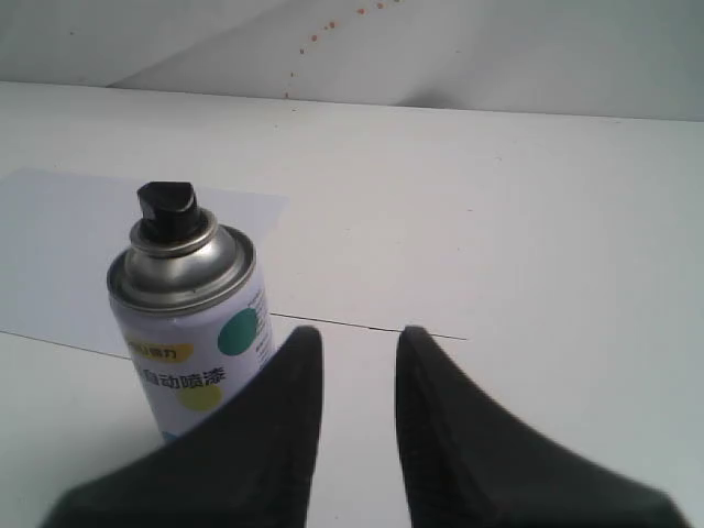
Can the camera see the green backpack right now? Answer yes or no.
No
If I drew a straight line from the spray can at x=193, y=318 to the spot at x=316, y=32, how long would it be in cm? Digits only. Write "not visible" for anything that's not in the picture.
53.9
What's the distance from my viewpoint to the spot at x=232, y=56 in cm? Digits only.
70.9
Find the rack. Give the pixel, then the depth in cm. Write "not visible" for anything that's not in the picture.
not visible
